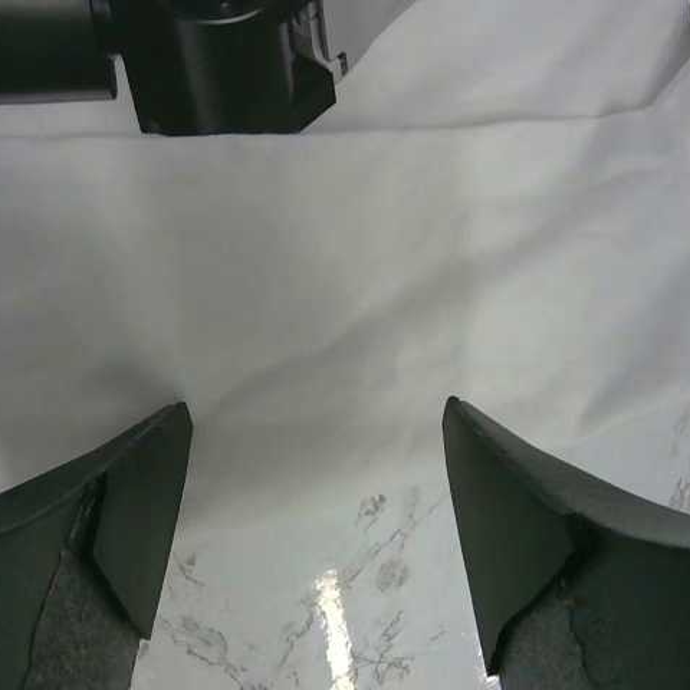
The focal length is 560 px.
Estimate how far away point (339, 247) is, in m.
0.160
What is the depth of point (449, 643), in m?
0.213
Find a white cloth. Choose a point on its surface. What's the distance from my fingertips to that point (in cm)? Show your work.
Where the fingertips would meet: pixel (313, 417), depth ≈ 14.9 cm
White cloth: pixel (562, 273), depth ≈ 19.1 cm
Forward = object depth − fingertip depth = 19.1 − 14.9 = 4.2 cm
Right of the fingertips ≈ 8.4 cm
Down from the fingertips ≈ -4.4 cm
Straight-line distance = √(forward² + right² + down²) = √(4.2² + 8.4² + (-4.4)²) = 10.4 cm
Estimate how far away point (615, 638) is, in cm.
6.4
